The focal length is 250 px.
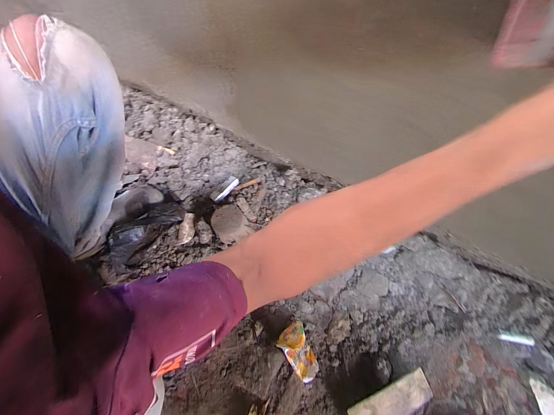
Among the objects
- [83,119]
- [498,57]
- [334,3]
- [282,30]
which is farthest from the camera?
[83,119]

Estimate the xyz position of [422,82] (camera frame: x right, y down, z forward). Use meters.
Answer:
(0.155, -0.133, 0.264)

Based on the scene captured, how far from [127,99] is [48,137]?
1.478 ft

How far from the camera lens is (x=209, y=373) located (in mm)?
572

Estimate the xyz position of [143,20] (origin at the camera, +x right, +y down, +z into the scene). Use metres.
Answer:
(-0.216, -0.302, 0.400)

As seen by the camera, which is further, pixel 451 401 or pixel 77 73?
pixel 451 401

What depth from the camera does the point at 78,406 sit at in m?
0.141

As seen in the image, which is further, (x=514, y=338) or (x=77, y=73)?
(x=514, y=338)

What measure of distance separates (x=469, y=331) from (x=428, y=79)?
0.630 meters

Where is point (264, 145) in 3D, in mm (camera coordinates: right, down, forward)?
(-29, -145, 577)

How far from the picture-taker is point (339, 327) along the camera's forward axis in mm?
571

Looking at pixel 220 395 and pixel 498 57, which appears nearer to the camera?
pixel 498 57

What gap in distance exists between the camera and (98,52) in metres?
0.343

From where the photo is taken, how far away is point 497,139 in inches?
5.45

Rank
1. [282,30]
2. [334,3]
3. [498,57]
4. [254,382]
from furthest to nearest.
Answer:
[254,382]
[282,30]
[334,3]
[498,57]

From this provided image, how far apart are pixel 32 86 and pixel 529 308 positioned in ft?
3.331

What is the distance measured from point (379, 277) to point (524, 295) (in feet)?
1.121

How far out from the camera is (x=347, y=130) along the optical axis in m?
0.388

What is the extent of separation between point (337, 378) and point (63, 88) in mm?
725

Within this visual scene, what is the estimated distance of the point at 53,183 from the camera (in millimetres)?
383

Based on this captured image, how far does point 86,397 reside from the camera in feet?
0.472

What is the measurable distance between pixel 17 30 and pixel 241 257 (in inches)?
14.27

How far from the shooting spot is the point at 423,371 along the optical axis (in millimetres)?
558
